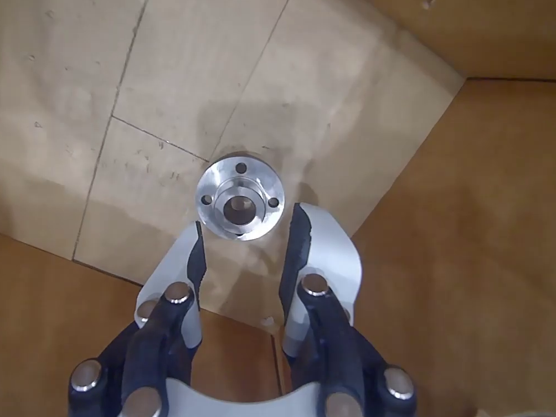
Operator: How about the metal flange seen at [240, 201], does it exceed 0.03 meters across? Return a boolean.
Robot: true
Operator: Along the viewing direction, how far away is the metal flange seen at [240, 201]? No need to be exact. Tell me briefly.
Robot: Looking through the camera, the metal flange seen at [240, 201] is about 0.16 meters away.
